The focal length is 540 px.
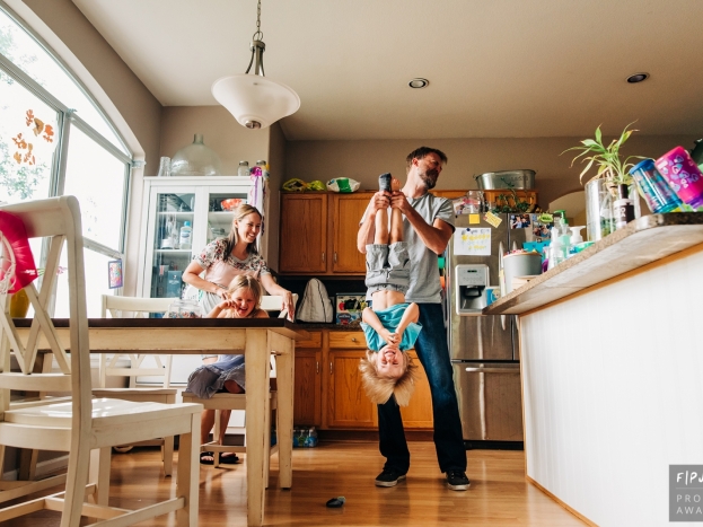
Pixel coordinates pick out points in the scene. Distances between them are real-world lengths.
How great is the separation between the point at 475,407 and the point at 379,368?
1.83m

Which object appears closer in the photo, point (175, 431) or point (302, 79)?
point (175, 431)

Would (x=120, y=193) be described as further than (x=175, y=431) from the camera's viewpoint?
Yes

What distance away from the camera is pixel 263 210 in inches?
160

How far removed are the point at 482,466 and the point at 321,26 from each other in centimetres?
273

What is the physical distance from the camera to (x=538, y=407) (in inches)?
92.2

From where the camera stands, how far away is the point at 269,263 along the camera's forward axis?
4455 mm

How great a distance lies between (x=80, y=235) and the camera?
1.21m

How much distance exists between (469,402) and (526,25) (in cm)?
246

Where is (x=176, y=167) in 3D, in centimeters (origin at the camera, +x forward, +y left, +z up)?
(421, 136, 74)

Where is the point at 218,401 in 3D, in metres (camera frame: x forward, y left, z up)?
(2.38, 0.58, -0.60)

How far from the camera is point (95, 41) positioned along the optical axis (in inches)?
135

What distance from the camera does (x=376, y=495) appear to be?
7.33 feet

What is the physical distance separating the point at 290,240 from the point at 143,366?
1.59 metres

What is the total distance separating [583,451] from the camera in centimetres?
187

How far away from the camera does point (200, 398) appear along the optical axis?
2.38 metres

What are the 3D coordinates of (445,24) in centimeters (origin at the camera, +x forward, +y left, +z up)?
(327, -56, 144)

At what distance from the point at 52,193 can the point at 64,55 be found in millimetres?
825

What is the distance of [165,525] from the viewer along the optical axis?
5.87 ft

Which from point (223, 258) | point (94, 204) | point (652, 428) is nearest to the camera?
point (652, 428)

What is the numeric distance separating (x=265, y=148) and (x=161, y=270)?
49.5 inches

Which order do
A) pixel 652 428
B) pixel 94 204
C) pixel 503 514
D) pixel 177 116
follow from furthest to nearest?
pixel 177 116 → pixel 94 204 → pixel 503 514 → pixel 652 428

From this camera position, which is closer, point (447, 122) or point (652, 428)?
point (652, 428)
